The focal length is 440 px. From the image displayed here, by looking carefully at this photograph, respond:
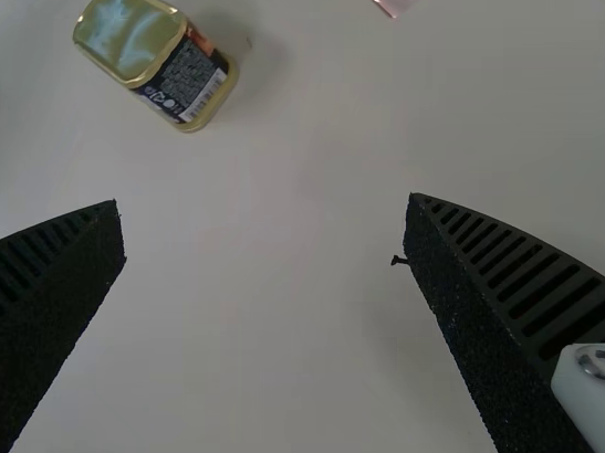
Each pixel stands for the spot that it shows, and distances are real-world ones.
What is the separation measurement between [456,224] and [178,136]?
0.21 meters

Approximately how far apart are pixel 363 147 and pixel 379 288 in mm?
68

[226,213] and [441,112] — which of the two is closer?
[441,112]

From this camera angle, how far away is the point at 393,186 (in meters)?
0.20

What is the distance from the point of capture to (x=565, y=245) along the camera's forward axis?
16.0 cm

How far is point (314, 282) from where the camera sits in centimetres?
20.0

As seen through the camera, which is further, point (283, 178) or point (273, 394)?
point (283, 178)

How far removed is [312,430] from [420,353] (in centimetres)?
5.5

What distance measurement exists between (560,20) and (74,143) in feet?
1.02

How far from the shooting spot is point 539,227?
0.544 feet

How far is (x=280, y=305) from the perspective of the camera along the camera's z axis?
0.20 metres

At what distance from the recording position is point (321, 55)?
23.6 centimetres

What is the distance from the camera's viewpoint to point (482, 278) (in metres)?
0.09

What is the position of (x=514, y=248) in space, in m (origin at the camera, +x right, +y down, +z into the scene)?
(0.045, 0.005, 0.093)

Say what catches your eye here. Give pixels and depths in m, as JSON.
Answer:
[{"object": "pale barcode", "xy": [202, 98], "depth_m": 0.250}, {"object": "dark label", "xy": [175, 80], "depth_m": 0.230}]

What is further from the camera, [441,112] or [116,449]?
[116,449]

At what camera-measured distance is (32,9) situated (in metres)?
0.41

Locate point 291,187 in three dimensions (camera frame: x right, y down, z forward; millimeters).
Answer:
(-6, -20, 220)
